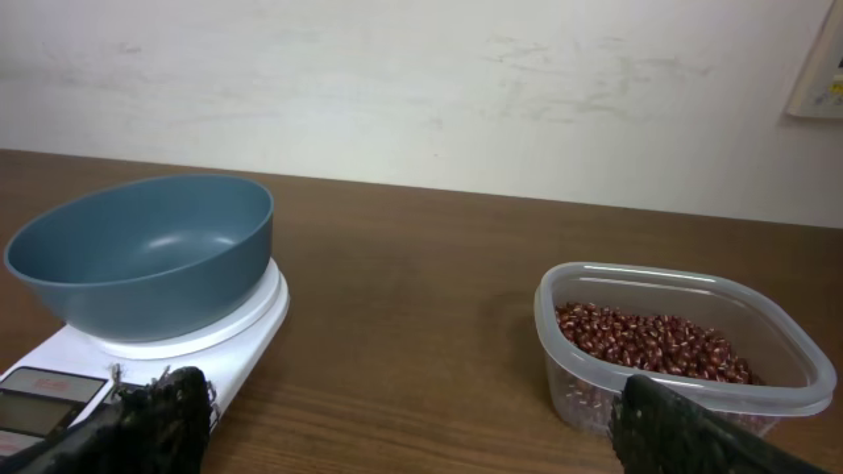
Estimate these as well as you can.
If the camera were level and pointing due north, would the scale @ (57, 386) be toward the east or west?

west

Is the left half of the image free of the bowl @ (141, 258)?

no

